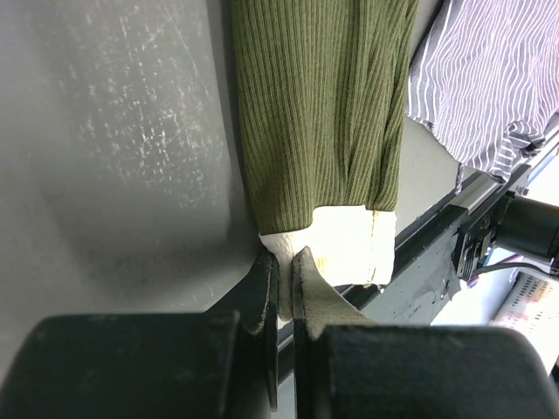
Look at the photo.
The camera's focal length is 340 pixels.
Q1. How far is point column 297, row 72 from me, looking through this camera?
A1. Approximately 10.5 cm.

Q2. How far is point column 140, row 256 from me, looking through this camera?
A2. Approximately 11.0 cm.

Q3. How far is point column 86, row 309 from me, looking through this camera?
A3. Approximately 10.3 cm.

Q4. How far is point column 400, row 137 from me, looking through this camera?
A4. Approximately 15.5 cm.

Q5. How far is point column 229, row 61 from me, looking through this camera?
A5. Approximately 10.9 cm.

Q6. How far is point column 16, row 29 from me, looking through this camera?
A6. Approximately 7.2 cm.

